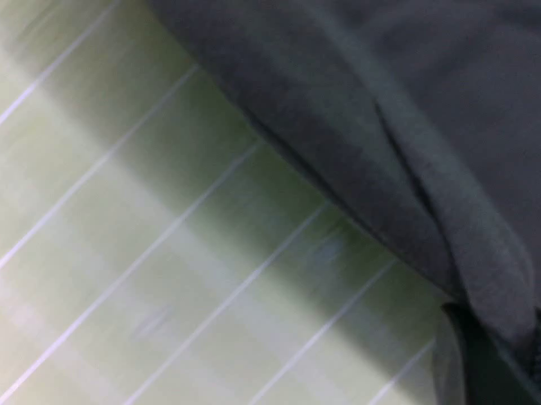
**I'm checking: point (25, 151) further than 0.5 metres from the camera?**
nope

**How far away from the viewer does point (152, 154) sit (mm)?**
260 millimetres

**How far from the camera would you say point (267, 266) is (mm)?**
265 millimetres

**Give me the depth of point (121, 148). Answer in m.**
0.260 metres

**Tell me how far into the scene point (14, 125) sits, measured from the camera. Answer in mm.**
259 millimetres

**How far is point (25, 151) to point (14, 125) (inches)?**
0.5 inches

